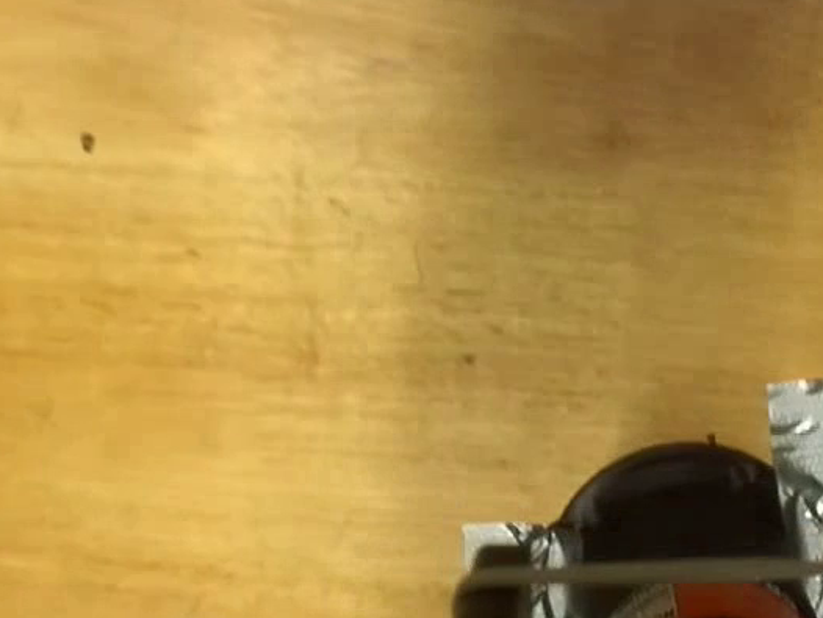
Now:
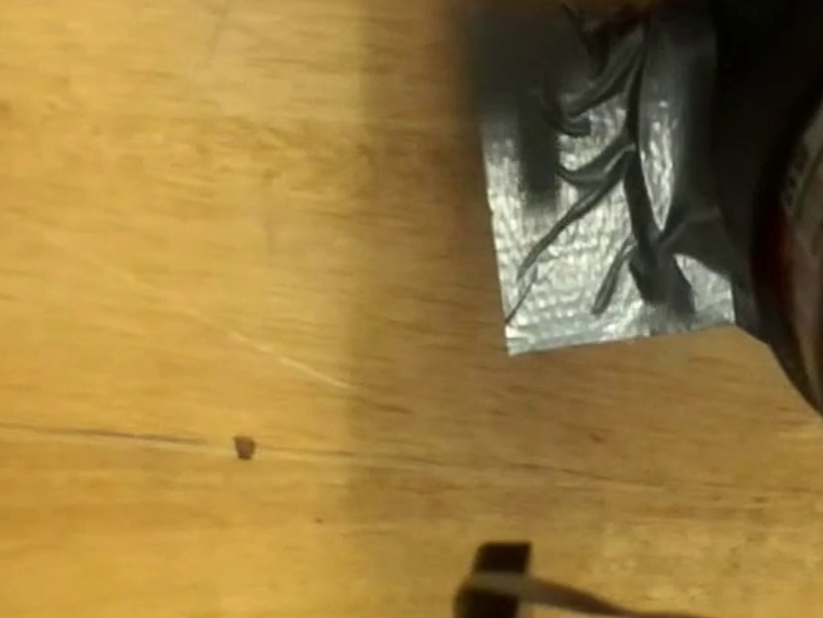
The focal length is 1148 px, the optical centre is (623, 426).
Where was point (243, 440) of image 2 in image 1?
out of view
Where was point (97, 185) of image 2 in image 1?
[271, 609]
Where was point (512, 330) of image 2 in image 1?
out of view
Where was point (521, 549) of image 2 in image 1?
on the gripper
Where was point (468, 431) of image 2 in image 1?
out of view
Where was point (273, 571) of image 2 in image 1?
out of view
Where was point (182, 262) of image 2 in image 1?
out of view
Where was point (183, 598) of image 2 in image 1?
out of view
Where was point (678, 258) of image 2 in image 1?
out of view
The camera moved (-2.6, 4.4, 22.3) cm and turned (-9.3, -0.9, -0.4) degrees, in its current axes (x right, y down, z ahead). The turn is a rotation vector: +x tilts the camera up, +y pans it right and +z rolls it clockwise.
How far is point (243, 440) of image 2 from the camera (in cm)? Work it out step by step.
In image 1: out of view, so can't triangulate
Depth ≈ 25.6 cm
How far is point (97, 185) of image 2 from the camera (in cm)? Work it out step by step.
In image 1: (271, 609)
Lens distortion: small
Without the rotation = (271, 609) rotated by (9.3, 0.9, 0.4) degrees = (294, 418)
Shift in y = 418 - 185 = 233 px
Pixels from centre = 418 - 426 = -8 px
Depth = (focal length * move down - pixels from centre * move ahead) / shift = (1148 * 4.4 - (-8) * 22.3) / 233 = (5051.2 - (-178.4)) / 233 = 5229.6 / 233 = 22.4 cm
